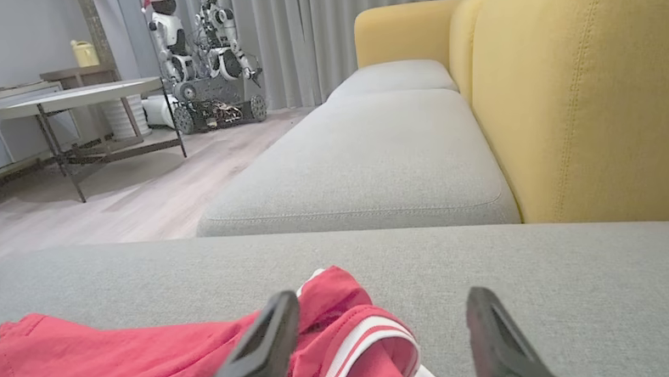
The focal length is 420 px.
Depth reading at point (268, 74), in meters?
=> 4.00 metres
Depth reading at point (567, 48), in meters?
=> 0.53 metres
Depth reading at point (154, 39), in meters?
=> 3.76 metres
